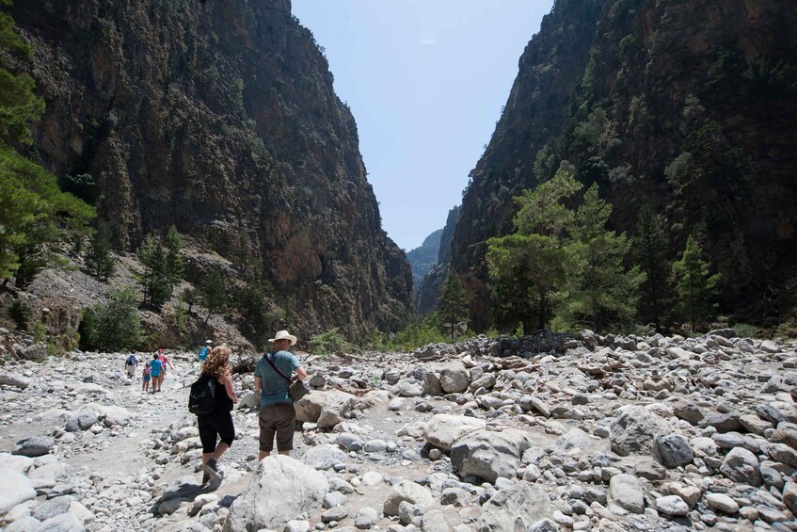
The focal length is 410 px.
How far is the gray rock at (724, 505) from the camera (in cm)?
394.5
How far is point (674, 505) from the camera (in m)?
3.928
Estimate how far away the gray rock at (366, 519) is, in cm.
376.9
